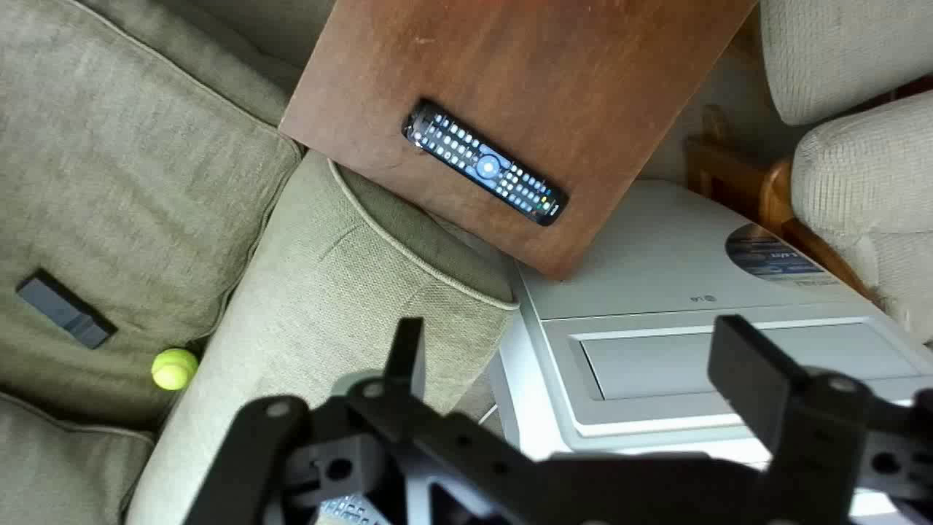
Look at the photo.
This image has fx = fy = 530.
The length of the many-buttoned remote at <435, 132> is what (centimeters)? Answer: Approximately 21 centimeters
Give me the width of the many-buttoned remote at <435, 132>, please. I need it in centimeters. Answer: Approximately 5 centimeters
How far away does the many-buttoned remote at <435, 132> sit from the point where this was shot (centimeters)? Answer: Approximately 60 centimeters
